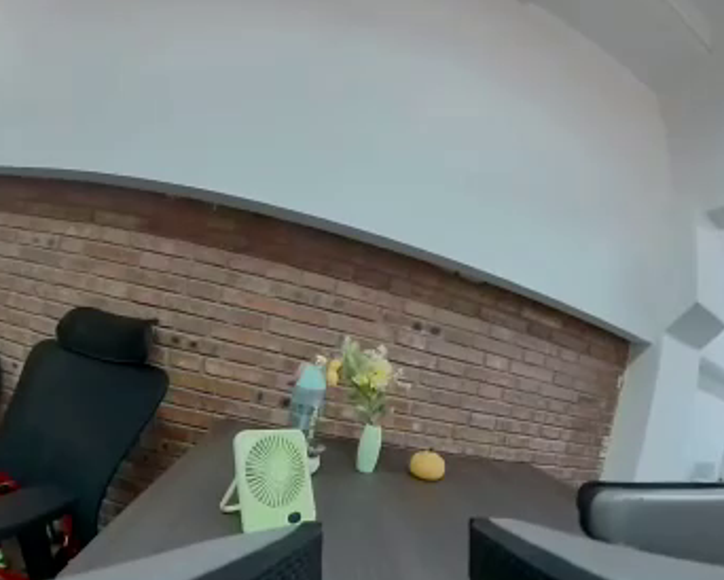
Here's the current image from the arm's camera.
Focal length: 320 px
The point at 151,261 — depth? About 103.3 centimeters
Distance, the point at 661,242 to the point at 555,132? About 79.6 centimeters
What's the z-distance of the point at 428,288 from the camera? About 115.4 centimeters
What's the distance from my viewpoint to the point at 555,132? About 122.4 centimeters
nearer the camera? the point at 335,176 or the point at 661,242 The point at 335,176
